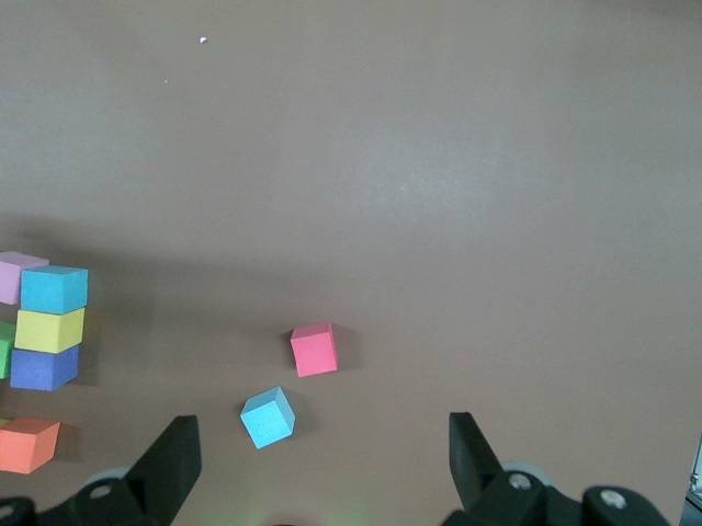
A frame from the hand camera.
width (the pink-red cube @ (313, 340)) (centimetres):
6.2
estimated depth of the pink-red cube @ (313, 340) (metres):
0.623
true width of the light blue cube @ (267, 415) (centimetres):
7.0
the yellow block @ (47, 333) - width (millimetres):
56
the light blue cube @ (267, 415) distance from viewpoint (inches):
25.1
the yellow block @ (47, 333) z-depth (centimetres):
60.8
